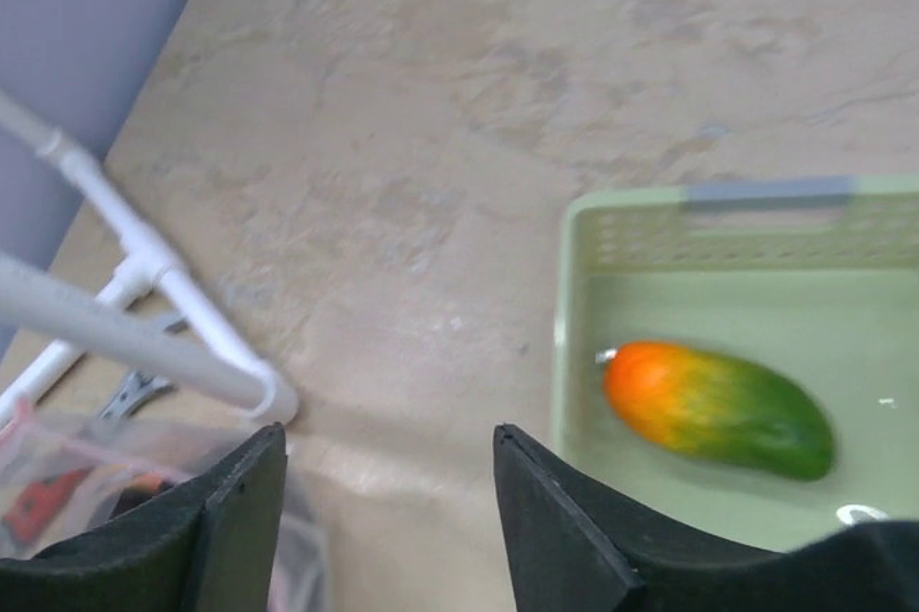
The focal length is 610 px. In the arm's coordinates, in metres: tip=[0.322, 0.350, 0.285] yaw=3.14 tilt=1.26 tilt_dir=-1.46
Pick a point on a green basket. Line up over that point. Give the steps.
Green basket: at (806, 275)
Going straight down, the gripper lands at: (531, 548)
Error right in the picture ≈ 0.186 m
Error up in the picture ≈ 0.153 m
Picture right, in the arm's axes = (cos(yaw), sin(yaw)) = (cos(3.14), sin(3.14)) = (-1.000, 0.002)
Picture up, in the arm's axes = (-sin(yaw), cos(yaw)) = (-0.002, -1.000)
Move = error right × picture right + error up × picture up = 0.186 × (-1.000, 0.002) + 0.153 × (-0.002, -1.000) = (-0.186, -0.153) m
Goal = tip + move = (0.322, 0.350) + (-0.186, -0.153) = (0.136, 0.197) m
Distance to move = √((-0.186)² + (-0.153)²) = 0.241 m
Lined up to begin with (within 0.02 m)? 0.241 ≥ 0.02, so no
